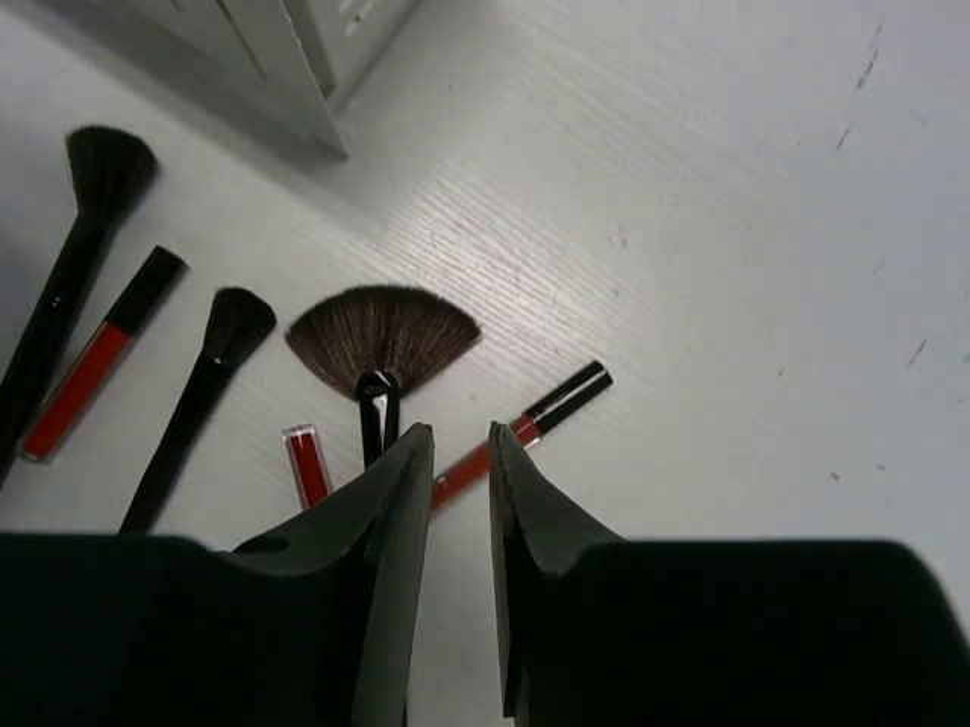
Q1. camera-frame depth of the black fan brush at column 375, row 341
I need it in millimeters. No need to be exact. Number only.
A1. 253

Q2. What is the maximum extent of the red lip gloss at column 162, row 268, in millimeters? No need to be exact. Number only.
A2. 105

